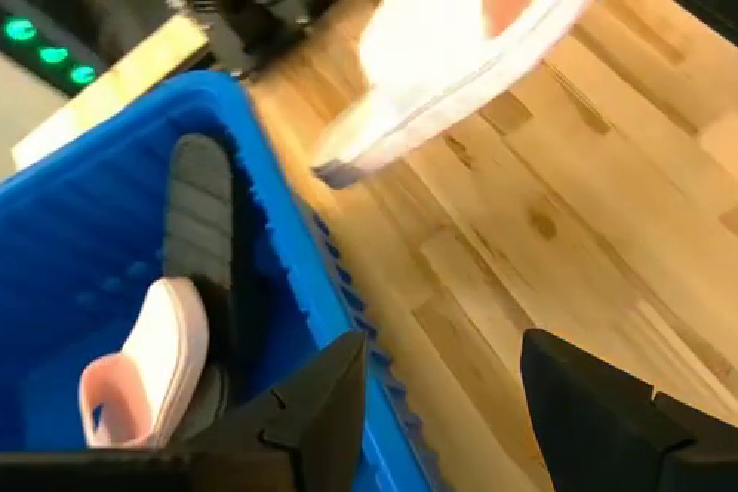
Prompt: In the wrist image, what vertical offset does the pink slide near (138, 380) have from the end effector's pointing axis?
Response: Down: 17.3 centimetres

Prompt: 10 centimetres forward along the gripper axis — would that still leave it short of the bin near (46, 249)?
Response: Yes

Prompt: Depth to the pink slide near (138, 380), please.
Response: 41.2 centimetres

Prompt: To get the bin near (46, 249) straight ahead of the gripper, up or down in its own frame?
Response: Down

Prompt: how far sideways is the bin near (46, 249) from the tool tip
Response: Left: 32.7 centimetres

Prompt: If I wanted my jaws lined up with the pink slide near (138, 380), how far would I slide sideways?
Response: Left: 24.7 centimetres

